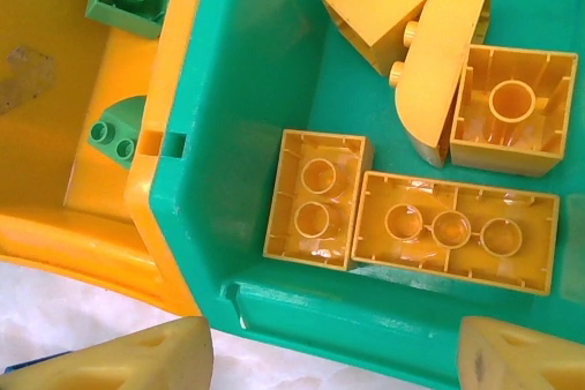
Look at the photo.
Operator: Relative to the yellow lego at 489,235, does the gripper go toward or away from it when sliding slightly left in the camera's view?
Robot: away from
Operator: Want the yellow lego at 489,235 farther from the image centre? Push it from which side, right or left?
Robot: left
